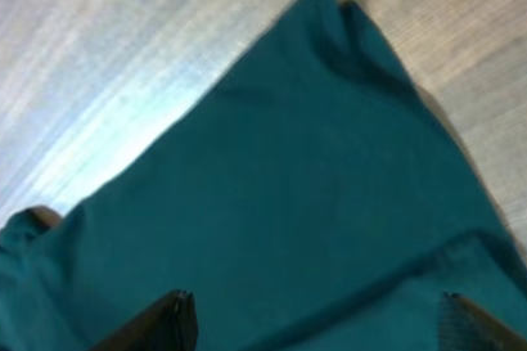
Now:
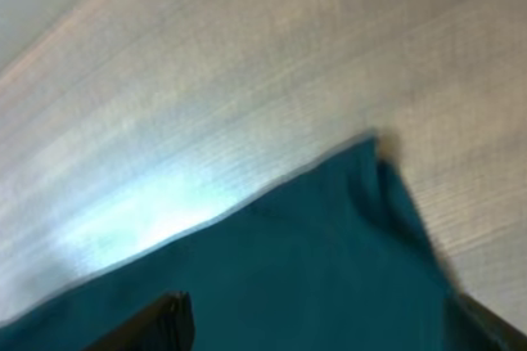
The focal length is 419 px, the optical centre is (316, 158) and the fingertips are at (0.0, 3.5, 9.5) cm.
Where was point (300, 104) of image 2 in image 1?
out of view
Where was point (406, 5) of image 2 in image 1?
out of view
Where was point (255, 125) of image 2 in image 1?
[201, 6]
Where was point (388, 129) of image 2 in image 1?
out of view
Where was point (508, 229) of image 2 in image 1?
[494, 55]
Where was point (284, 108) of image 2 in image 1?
out of view
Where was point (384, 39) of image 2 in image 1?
out of view
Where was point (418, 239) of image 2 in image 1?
[400, 87]
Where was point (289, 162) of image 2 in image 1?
[246, 37]
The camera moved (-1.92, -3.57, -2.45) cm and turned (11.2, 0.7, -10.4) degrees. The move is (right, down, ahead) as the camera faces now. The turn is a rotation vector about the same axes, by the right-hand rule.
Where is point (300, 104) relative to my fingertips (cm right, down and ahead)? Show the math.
In image 1: out of view, so can't triangulate
Depth by eye: about 31.6 cm
Right of the camera = (x - centre x) * depth / focal length = (300 - 316) * 31.6 / 419 = -1.2 cm
Down from the camera = (y - centre y) * depth / focal length = (104 - 158) * 31.6 / 419 = -4.1 cm
Offset = (right, down, depth) - fingertips = (-1.2, -4.1, 31.6) - (0.0, 3.5, 9.5) = (-1.2, -7.6, 22.1) cm
Between the fingers? no
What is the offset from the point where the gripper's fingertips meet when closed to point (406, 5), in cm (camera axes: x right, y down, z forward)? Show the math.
In image 1: out of view, so can't triangulate
Depth by eye: about 28.8 cm
Right of the camera = (x - centre x) * depth / focal length = (406 - 316) * 28.8 / 419 = 6.2 cm
Down from the camera = (y - centre y) * depth / focal length = (5 - 158) * 28.8 / 419 = -10.5 cm
Offset = (right, down, depth) - fingertips = (6.2, -10.5, 28.8) - (0.0, 3.5, 9.5) = (6.2, -14.0, 19.3) cm
Between the fingers? no
